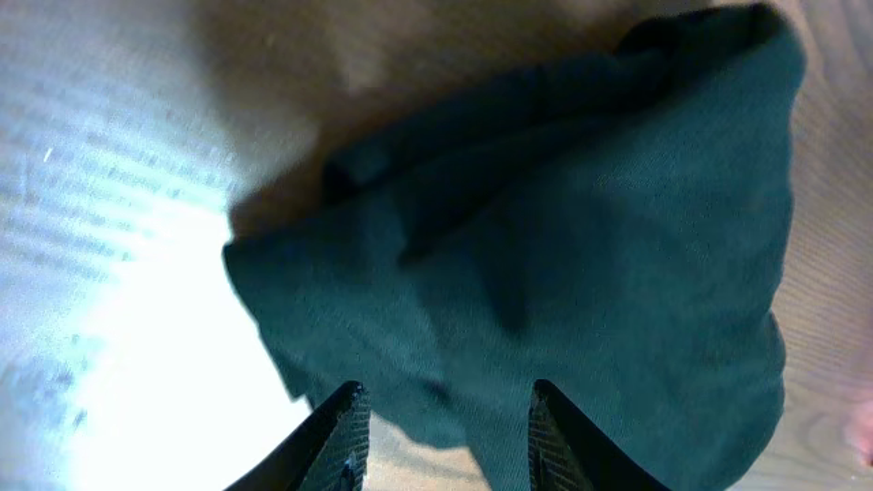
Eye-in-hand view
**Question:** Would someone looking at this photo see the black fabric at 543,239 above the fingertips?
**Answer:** yes

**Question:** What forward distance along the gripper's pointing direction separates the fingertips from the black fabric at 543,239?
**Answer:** 4.9 centimetres

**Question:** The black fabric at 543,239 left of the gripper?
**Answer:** no

